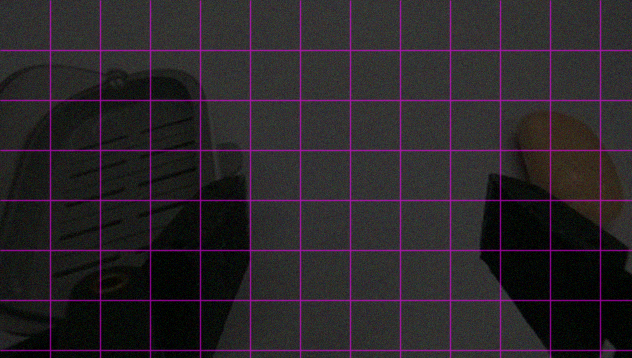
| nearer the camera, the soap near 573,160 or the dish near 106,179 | The dish |
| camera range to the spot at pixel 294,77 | 0.287 m |
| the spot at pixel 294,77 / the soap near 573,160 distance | 0.193 m |
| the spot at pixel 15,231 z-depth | 0.149 m |
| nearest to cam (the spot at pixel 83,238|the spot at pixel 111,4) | The spot at pixel 83,238 |
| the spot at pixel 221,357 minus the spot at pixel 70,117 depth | -0.028 m |
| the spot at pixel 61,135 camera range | 0.185 m |
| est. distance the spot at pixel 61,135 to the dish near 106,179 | 0.038 m |
